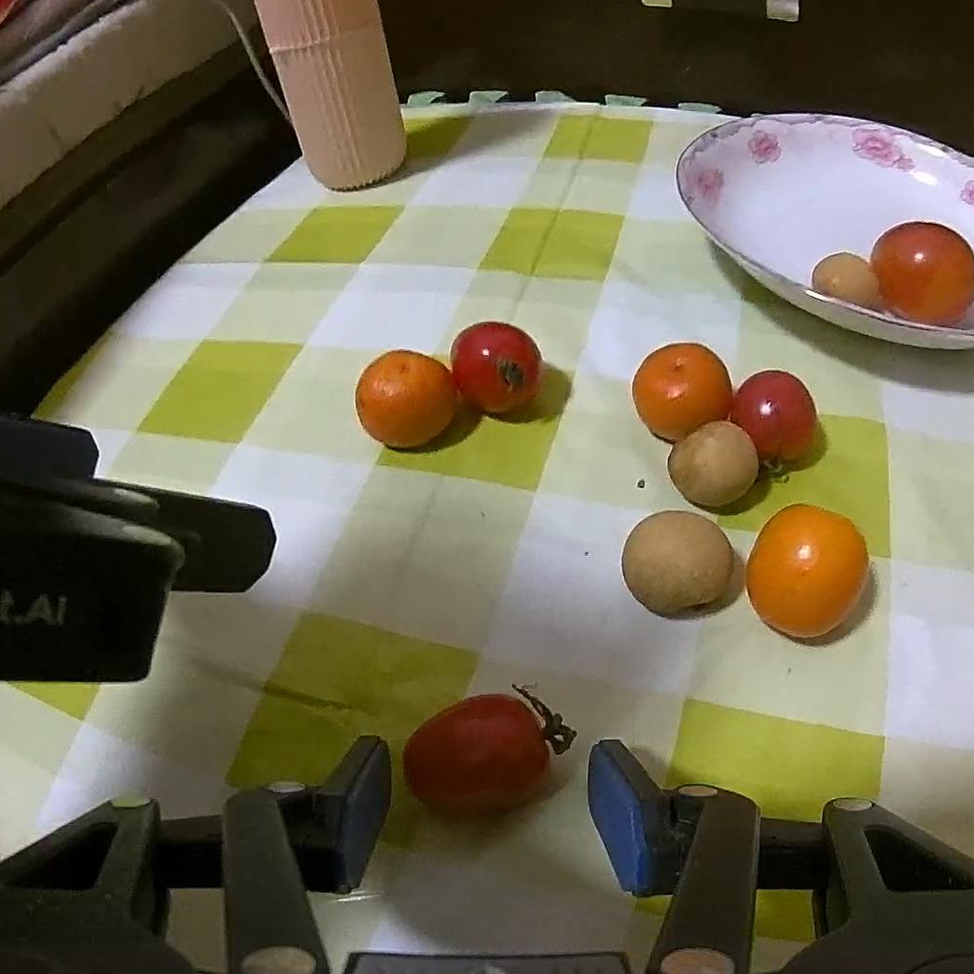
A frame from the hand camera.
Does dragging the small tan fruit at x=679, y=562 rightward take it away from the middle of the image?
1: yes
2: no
1
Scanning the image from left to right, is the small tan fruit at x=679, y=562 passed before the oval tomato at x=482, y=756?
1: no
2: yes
1
